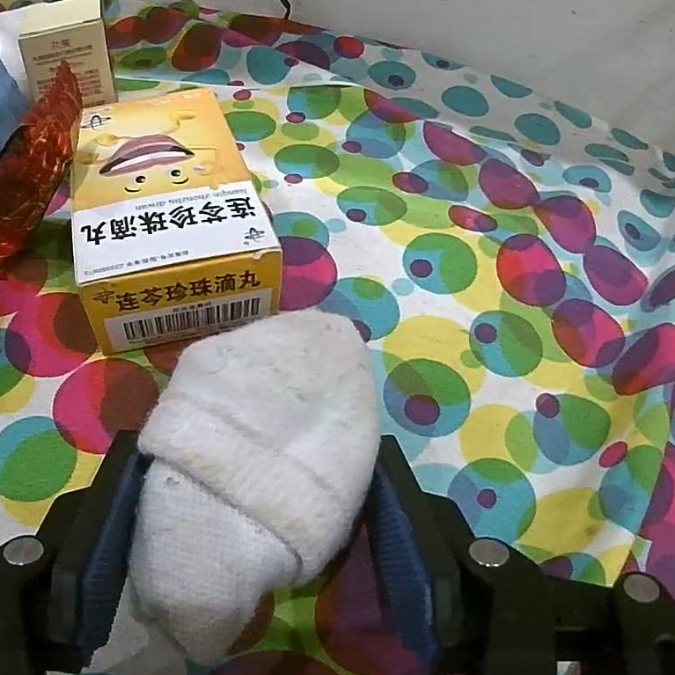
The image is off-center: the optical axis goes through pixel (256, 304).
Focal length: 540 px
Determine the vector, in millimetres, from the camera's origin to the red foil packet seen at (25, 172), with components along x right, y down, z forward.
[-65, -39, 139]
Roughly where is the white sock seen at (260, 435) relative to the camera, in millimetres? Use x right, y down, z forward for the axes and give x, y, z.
[0, 22, 96]
